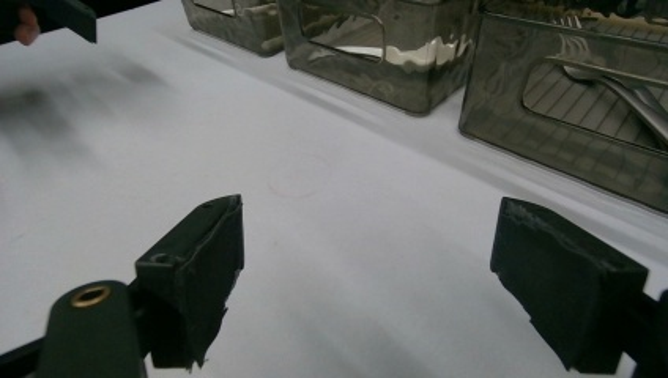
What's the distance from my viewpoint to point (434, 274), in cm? Approximately 15.5 centimeters
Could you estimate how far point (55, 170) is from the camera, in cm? Approximately 23.7 centimeters
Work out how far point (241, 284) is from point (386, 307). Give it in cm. Approximately 6.7 centimeters
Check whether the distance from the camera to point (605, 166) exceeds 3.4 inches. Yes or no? Yes
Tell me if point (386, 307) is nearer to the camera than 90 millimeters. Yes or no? No
